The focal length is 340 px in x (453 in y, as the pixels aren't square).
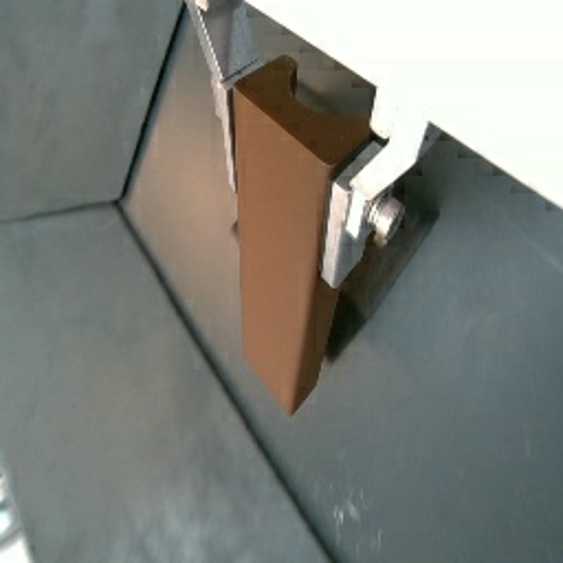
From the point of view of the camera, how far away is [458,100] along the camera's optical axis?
0.222ft

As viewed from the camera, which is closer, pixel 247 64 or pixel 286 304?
pixel 247 64

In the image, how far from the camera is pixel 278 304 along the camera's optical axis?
0.175m

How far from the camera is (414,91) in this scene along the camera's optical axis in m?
0.073

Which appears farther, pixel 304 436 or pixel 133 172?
pixel 133 172

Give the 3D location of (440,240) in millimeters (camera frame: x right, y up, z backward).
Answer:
(116, 21, -239)

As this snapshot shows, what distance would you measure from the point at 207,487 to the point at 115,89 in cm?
32.5

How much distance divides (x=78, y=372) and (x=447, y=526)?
362 millimetres

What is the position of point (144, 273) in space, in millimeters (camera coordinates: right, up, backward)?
(-153, 7, -400)

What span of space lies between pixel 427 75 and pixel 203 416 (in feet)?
1.058

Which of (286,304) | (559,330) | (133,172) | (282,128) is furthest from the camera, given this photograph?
(133,172)

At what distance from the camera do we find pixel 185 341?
0.372 meters

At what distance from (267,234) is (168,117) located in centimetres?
27.6

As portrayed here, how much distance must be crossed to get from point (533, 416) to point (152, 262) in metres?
0.375

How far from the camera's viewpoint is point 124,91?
370mm

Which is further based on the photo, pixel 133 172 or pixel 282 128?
pixel 133 172

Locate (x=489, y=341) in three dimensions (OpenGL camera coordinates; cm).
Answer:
(14.4, -3.1, -22.8)

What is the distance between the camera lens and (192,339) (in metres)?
0.373

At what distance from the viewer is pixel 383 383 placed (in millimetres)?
270

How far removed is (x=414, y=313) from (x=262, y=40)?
0.707 ft

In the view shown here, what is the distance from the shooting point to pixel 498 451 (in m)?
0.231

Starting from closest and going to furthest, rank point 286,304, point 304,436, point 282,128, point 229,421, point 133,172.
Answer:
point 282,128 < point 286,304 < point 304,436 < point 229,421 < point 133,172

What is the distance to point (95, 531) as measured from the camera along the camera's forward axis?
1.030 feet
